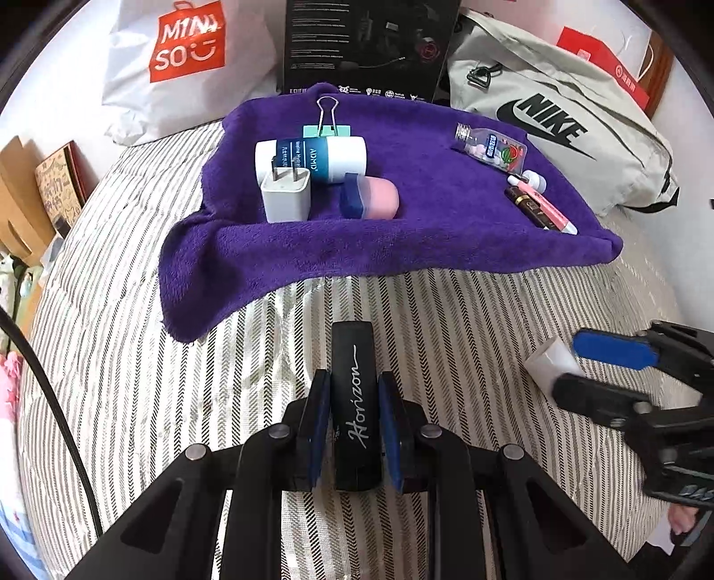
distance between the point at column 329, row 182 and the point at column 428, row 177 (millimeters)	90
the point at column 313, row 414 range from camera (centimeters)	8.8
